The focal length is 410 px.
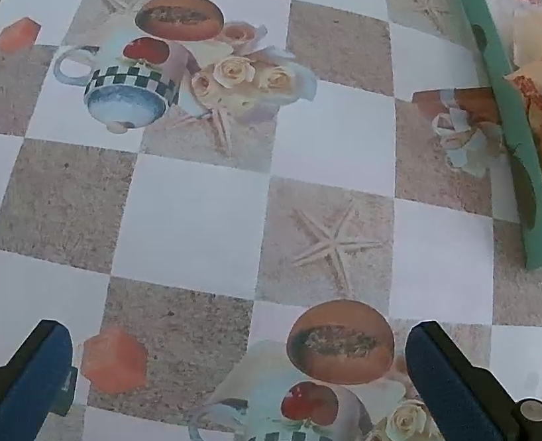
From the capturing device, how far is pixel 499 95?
0.737 ft

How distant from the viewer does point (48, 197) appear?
0.175 metres

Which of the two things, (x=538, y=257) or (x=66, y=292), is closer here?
(x=66, y=292)

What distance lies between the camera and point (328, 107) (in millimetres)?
210

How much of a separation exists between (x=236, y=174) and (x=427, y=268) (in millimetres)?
106

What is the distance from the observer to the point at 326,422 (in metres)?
0.166

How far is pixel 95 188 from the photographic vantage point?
0.180m

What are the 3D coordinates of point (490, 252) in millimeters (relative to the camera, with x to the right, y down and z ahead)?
(123, 19, 204)

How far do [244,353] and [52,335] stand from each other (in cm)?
9.7

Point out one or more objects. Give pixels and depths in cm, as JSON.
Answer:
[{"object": "tray", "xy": [513, 150], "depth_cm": 21.6}]

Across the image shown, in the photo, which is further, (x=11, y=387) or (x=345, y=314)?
(x=345, y=314)

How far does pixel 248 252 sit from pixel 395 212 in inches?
3.05

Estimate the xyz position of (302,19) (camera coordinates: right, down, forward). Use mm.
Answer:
(21, -121, 225)

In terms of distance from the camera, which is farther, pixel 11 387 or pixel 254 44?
pixel 254 44

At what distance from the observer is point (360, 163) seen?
20.4 cm

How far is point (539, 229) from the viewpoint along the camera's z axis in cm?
19.1

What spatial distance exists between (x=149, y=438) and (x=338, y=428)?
84mm

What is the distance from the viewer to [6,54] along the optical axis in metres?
0.191
